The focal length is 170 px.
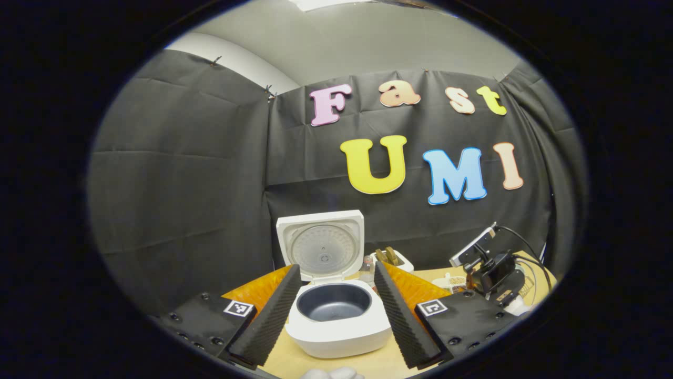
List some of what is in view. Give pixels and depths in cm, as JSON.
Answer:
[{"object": "rice cooker", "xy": [337, 316], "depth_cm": 39.8}]

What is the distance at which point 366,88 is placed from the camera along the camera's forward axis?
0.88 metres

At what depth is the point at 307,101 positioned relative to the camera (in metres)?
0.98

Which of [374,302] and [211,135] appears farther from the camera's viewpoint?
[211,135]

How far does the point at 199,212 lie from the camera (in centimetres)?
58.6

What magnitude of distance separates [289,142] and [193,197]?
0.68m

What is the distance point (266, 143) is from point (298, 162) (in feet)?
1.06

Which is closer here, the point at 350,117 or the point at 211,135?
the point at 211,135

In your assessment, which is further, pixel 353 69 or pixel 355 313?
pixel 353 69

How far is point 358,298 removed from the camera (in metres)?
0.44

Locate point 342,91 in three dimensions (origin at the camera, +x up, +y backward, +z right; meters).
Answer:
(0.748, -0.921, 0.037)

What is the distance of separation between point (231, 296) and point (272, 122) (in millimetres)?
1229

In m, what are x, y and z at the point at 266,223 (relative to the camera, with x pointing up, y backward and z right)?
(-0.228, -0.977, -0.440)

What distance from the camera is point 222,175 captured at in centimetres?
73.9

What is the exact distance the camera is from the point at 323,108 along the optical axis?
0.95 metres

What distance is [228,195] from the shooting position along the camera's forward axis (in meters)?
0.76

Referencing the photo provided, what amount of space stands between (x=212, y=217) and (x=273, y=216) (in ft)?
1.32

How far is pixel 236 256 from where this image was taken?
729 millimetres
